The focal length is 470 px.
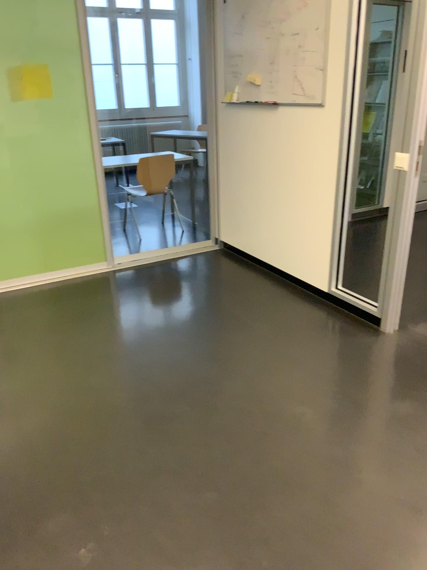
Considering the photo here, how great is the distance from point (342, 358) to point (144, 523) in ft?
4.68

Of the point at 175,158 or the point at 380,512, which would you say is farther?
the point at 175,158

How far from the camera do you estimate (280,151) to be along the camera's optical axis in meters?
3.45

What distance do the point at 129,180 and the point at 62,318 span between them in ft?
7.26

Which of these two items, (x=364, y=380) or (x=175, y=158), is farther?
(x=175, y=158)

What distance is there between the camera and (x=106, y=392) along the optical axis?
241 centimetres

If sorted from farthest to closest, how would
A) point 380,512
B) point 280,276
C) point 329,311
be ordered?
point 280,276
point 329,311
point 380,512

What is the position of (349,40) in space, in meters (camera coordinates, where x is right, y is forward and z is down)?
(0.77, 2.69, -1.35)

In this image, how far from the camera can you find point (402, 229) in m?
2.64

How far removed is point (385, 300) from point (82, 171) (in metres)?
2.46

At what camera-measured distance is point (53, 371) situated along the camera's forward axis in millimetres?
2588

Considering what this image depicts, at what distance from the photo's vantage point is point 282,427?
83.8 inches

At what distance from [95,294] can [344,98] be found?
85.6 inches

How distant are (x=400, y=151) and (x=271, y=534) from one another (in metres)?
1.94

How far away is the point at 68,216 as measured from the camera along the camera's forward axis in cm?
381

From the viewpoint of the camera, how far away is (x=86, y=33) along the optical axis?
351 cm

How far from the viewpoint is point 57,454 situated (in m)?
2.00

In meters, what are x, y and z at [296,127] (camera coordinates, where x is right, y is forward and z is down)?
(0.57, 3.26, -1.04)

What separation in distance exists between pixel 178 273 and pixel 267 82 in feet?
5.28

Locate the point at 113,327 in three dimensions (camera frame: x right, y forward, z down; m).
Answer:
(-0.64, 3.07, 0.31)

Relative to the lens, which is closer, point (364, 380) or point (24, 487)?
point (24, 487)

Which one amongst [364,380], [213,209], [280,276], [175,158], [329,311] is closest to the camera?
[364,380]

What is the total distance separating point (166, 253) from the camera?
4297 millimetres
